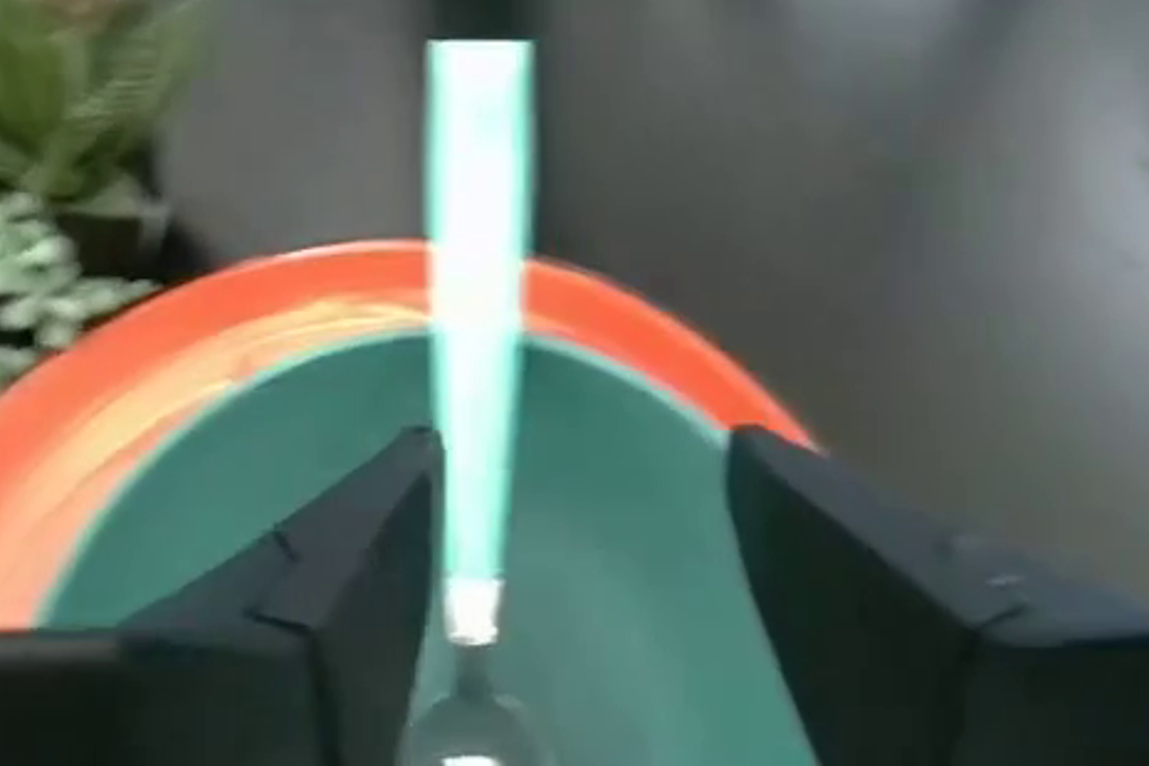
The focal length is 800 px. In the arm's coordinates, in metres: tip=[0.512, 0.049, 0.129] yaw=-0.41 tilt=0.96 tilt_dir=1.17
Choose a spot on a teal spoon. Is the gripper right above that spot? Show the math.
Teal spoon: pixel (475, 248)
Going straight down, the gripper lands at: (566, 643)
Offset right in the picture ≈ -0.019 m
Offset up in the picture ≈ 0.058 m
Picture right, in the arm's axes = (cos(yaw), sin(yaw)) = (cos(-0.41), sin(-0.41)) = (0.917, -0.399)
Picture up, in the arm's axes = (-sin(yaw), cos(yaw)) = (0.399, 0.917)
Move = offset right · picture right + offset up · picture up = -0.019 · (0.917, -0.399) + 0.058 · (0.399, 0.917) = (0.006, 0.061) m
New position = tip + move = (0.512, 0.049) + (0.006, 0.061) = (0.518, 0.110) m
Distance to move = √(0.006² + 0.061²) = 0.061 m
Lined up (within 0.02 m)? 0.061 ≥ 0.02, so no
